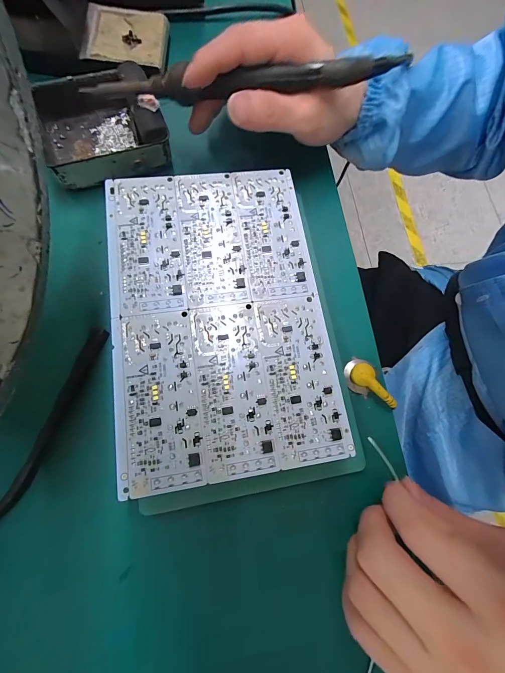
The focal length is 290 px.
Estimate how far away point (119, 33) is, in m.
0.25
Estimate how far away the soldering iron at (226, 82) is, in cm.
19.8
